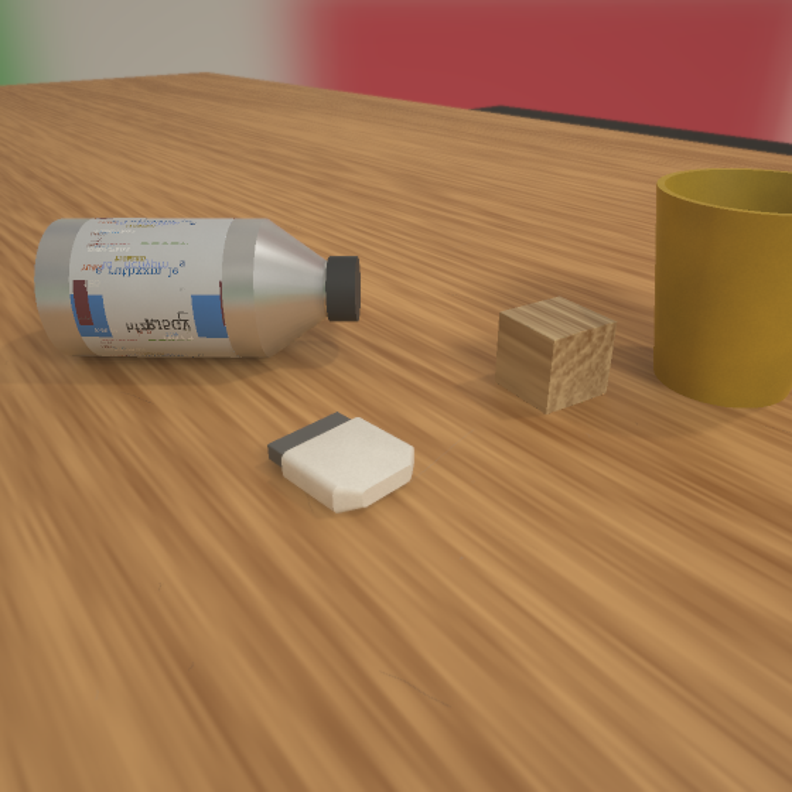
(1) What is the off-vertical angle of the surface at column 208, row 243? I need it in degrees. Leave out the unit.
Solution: 57
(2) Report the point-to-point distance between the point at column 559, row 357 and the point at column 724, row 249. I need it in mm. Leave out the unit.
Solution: 70
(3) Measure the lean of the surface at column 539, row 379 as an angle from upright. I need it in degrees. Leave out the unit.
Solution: 0
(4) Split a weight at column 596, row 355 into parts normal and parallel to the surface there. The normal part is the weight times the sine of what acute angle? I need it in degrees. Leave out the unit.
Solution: 0
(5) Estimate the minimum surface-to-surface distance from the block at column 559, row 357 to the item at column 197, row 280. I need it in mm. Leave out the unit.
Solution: 64
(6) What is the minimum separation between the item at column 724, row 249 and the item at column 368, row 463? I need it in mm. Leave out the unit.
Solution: 124
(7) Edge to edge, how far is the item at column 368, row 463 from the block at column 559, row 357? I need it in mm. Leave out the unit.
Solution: 66
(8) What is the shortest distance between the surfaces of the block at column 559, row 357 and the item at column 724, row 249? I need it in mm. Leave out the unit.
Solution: 23
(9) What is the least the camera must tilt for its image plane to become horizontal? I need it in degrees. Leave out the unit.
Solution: 61
